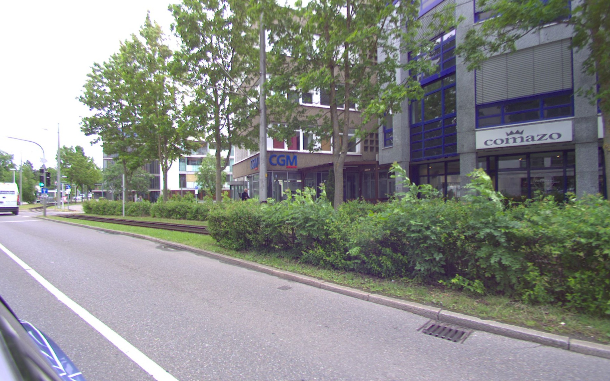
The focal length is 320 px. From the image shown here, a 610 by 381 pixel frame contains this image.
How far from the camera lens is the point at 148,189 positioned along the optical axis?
56581mm

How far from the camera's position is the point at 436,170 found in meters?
19.9

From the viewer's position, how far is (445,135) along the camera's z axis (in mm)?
14843

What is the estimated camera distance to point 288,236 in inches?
271

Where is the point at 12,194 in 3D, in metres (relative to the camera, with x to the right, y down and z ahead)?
(-24.74, 0.41, 27.29)

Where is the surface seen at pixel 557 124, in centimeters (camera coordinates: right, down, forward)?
(915, -223, 1128)

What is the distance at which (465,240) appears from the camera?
4493 millimetres

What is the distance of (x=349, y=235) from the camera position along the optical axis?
5788 mm

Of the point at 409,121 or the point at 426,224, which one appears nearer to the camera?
the point at 426,224

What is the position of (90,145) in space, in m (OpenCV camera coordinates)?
(-18.49, -3.76, 27.87)

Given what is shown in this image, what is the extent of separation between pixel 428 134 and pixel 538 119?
15.5ft

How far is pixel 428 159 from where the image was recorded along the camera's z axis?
622 inches

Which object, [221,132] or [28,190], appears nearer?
[221,132]

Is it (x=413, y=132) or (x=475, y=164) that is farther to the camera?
(x=413, y=132)

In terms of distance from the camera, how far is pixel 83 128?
81.7 feet

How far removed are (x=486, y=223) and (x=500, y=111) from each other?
10.5 metres

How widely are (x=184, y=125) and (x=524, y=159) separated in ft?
63.0

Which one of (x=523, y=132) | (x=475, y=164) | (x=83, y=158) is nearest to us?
(x=523, y=132)

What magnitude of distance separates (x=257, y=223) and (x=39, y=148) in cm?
2578

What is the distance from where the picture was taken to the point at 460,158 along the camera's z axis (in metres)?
13.5

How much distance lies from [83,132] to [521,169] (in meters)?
29.2

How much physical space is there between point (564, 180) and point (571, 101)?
3700 mm

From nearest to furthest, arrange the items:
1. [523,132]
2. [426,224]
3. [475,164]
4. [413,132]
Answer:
[426,224]
[523,132]
[475,164]
[413,132]
